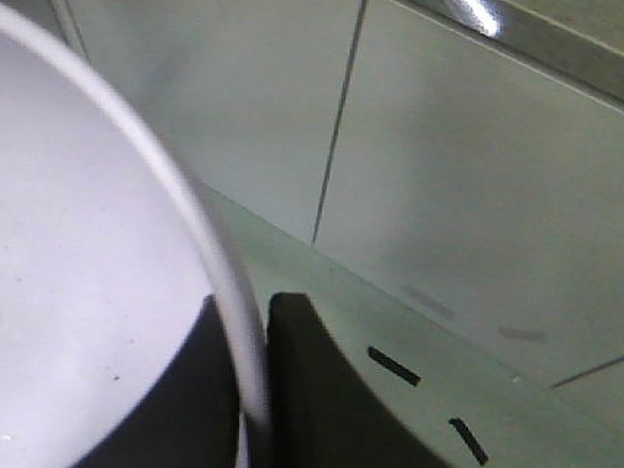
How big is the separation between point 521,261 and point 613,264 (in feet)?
0.388

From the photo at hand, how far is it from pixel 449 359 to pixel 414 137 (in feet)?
1.960

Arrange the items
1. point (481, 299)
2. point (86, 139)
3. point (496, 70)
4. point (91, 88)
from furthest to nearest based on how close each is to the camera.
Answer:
point (481, 299) → point (496, 70) → point (86, 139) → point (91, 88)

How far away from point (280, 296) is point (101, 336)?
2.33 inches

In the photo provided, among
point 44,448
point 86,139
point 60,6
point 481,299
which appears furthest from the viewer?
point 481,299

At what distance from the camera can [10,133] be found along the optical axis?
0.146 metres

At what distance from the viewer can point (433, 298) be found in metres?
1.066

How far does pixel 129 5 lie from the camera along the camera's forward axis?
0.758m

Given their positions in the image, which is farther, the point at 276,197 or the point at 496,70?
the point at 276,197

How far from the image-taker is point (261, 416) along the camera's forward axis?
0.335 feet

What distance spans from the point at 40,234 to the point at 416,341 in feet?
3.655

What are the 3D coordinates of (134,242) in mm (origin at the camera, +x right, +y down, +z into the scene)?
(-37, 2, 148)

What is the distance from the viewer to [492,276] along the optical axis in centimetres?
90.9

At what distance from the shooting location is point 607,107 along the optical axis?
54.4 cm

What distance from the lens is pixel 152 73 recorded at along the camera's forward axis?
87.2 centimetres

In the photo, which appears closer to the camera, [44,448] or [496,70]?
[44,448]

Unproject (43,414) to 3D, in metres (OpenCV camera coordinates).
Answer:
(-0.060, 0.040, 0.163)

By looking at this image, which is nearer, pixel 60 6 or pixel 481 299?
pixel 60 6

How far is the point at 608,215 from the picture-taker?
2.168 feet

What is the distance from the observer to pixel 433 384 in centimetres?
121.1

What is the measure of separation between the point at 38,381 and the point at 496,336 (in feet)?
3.189

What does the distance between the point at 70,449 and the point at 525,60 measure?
0.478 metres

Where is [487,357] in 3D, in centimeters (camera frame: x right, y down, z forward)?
(28.2, 19.8, 122.3)
